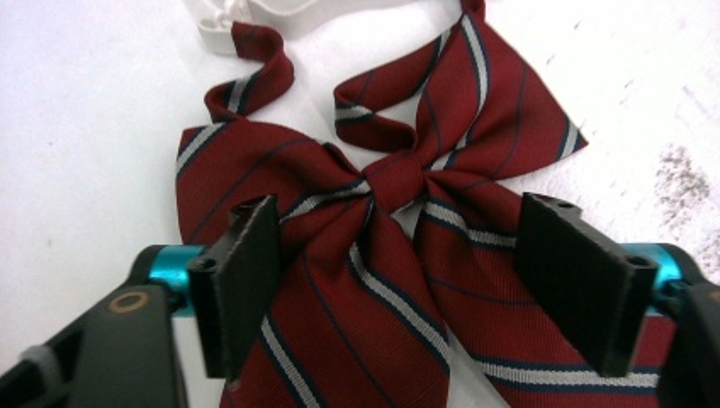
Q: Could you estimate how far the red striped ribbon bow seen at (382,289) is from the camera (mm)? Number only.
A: 91
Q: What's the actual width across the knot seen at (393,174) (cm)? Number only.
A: 1.4
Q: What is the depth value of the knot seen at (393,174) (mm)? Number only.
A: 94
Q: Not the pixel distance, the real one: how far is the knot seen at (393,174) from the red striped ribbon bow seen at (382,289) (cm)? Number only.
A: 2.9
